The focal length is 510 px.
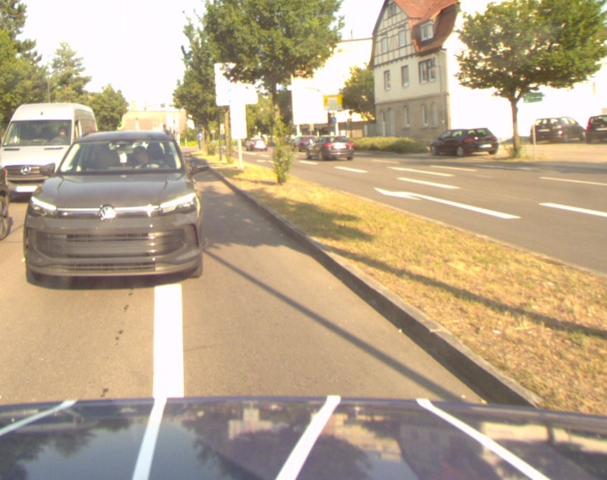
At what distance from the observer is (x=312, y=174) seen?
2028cm

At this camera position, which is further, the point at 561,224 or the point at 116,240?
the point at 561,224

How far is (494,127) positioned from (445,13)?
810 centimetres

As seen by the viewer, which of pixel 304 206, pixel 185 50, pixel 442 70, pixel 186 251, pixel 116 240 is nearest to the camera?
pixel 116 240

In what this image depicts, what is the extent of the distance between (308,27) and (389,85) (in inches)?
1330

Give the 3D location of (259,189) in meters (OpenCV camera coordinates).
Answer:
(-1.21, -1.28, 13.70)

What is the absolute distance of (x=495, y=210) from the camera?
37.6ft

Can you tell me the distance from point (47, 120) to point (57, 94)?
32.6 meters

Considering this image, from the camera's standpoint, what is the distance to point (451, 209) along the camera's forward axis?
1155 cm

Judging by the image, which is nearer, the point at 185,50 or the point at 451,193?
the point at 451,193

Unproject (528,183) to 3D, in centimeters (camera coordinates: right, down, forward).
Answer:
(595, -173, 1655)

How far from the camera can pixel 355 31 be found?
79.6 metres

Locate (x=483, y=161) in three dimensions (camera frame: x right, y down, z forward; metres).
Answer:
(7.69, -3.75, 26.09)

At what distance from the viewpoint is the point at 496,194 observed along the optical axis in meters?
14.0

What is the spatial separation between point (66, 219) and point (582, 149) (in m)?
28.9

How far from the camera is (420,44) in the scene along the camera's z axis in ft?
123

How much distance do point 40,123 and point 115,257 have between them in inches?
370

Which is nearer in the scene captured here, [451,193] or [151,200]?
[151,200]

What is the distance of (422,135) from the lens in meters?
39.3

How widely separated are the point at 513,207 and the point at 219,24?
286 inches

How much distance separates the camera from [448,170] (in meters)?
21.4

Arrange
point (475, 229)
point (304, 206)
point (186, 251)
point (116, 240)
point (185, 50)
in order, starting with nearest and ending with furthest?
point (116, 240) → point (186, 251) → point (475, 229) → point (304, 206) → point (185, 50)

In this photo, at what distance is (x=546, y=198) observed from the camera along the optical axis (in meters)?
13.4
